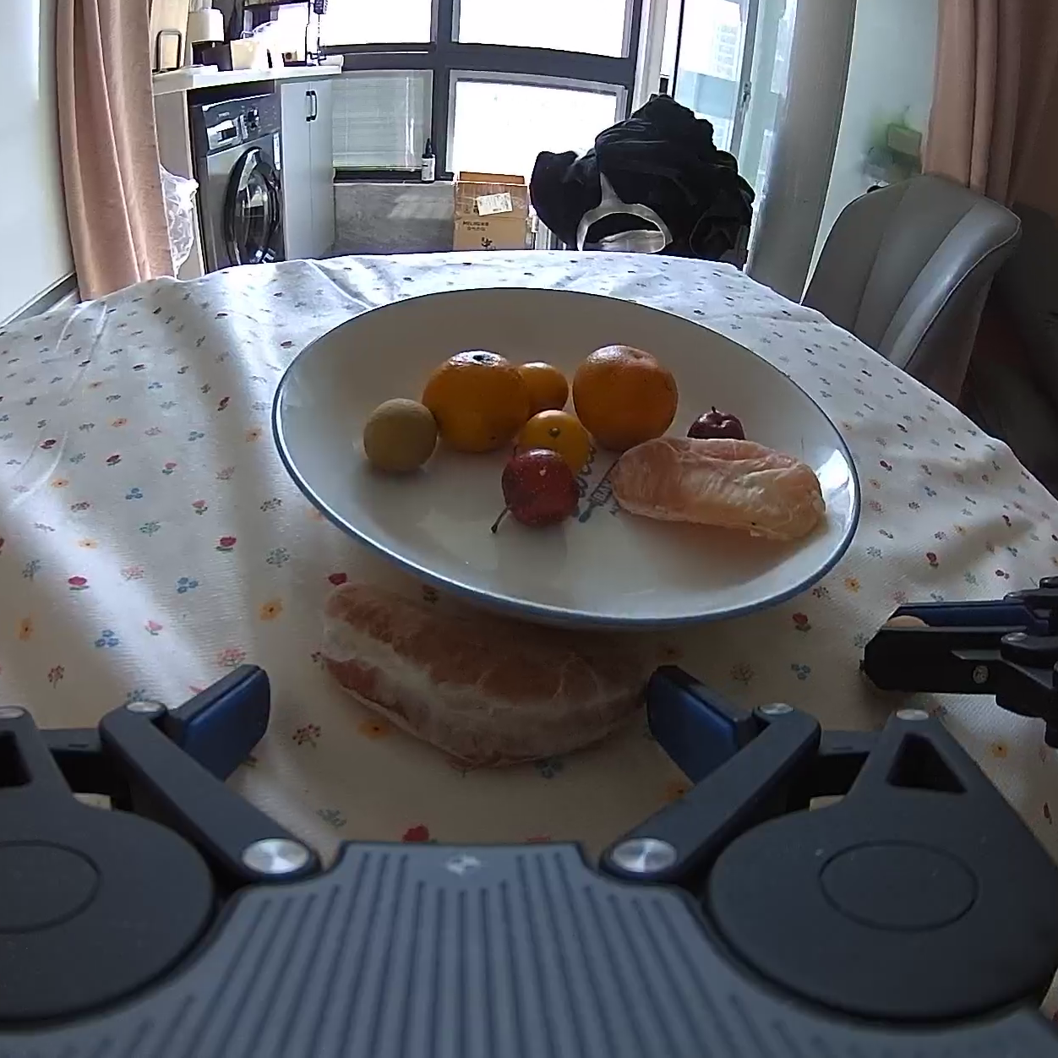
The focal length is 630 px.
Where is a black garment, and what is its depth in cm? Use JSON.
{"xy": [657, 159], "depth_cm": 100.1}
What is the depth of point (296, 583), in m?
0.189
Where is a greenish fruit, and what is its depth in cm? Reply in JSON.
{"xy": [399, 430], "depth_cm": 21.4}
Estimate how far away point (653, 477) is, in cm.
21.1
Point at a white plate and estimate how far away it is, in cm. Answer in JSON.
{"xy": [610, 567], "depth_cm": 19.8}
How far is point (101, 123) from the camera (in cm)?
80.0
